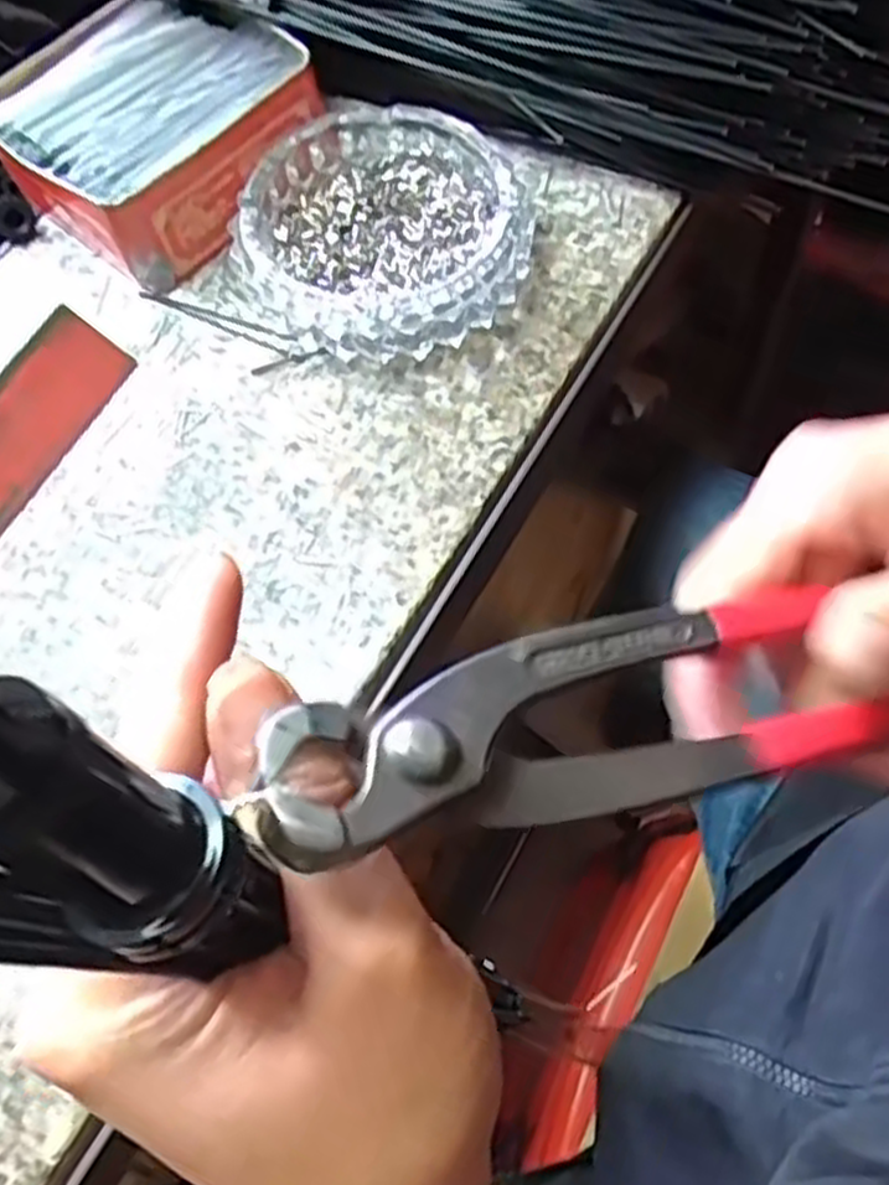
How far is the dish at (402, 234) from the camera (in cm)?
40.2
